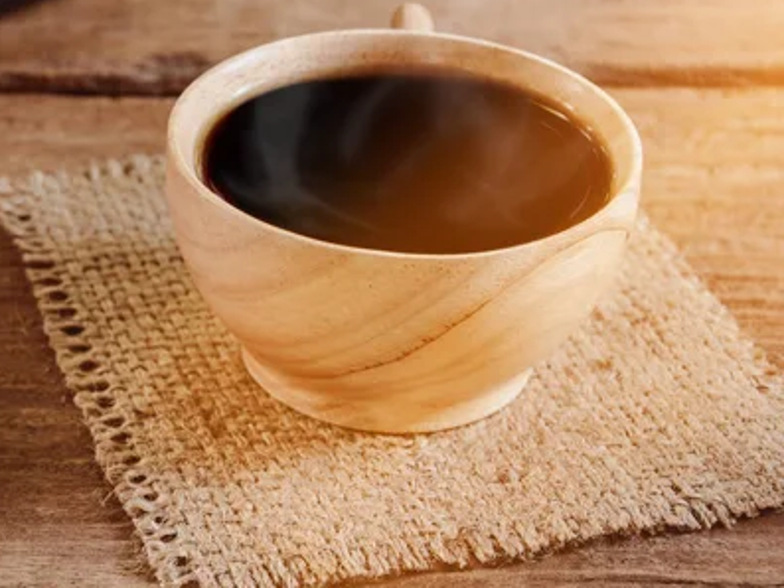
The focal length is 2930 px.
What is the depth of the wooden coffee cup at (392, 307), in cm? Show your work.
Edges: (165, 193), (641, 193)
Actual size ~ 9.5 cm
Size in pixels = 641 - 165 = 476 px
Distance = focal length * actual size / size in pixels = 2930 * 9.5 / 476 = 58.5 cm
